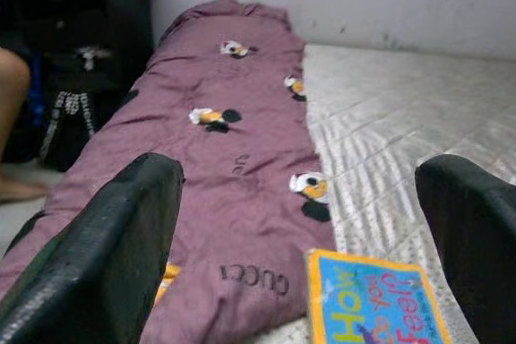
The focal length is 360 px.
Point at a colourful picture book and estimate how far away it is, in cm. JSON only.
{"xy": [375, 316], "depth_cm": 43.0}
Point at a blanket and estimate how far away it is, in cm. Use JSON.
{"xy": [216, 185], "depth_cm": 61.6}
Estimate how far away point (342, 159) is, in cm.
73.8
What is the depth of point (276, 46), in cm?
124.6
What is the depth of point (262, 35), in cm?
127.3
